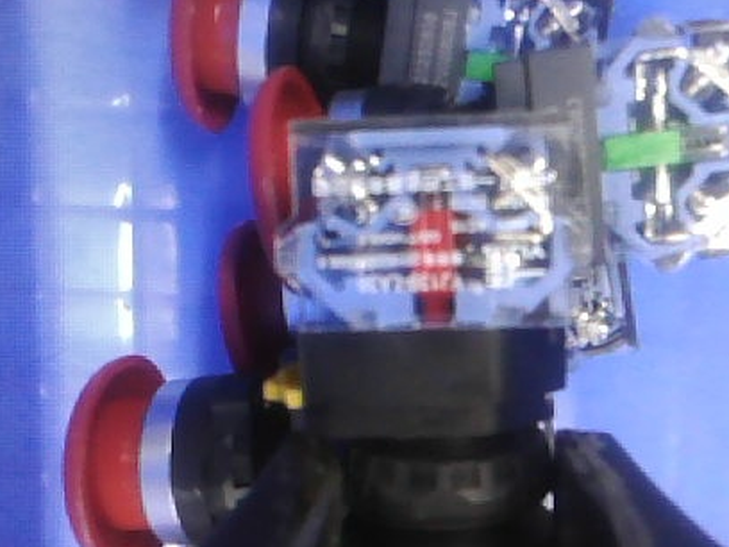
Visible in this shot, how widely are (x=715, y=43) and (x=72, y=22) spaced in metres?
0.140

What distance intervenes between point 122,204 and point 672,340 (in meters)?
0.126

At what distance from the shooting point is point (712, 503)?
0.184 meters

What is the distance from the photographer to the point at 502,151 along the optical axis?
0.101 metres

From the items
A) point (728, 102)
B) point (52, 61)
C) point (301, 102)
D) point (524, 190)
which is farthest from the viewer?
point (52, 61)

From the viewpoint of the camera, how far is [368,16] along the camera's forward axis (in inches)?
6.24

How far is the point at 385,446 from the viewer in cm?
10.8

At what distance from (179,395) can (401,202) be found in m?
0.068

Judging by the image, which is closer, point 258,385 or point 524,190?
point 524,190

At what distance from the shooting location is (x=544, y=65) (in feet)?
0.415

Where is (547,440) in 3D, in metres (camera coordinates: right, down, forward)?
(0.024, 0.022, 0.114)

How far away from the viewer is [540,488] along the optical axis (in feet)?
0.358

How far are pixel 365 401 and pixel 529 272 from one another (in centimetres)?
2.5

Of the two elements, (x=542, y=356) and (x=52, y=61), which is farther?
(x=52, y=61)

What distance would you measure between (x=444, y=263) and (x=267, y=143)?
0.150ft

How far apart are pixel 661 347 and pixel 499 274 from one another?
9.5cm

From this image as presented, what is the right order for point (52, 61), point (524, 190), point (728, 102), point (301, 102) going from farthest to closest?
point (52, 61)
point (301, 102)
point (728, 102)
point (524, 190)

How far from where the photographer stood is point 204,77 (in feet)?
0.548

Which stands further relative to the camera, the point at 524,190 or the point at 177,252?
the point at 177,252

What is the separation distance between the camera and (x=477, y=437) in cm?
10.7

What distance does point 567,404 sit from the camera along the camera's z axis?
0.188m

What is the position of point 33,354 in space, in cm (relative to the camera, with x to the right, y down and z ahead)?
(-7.8, 1.9, 21.6)

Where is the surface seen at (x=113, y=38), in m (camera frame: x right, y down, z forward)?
(-0.054, -0.051, 0.200)
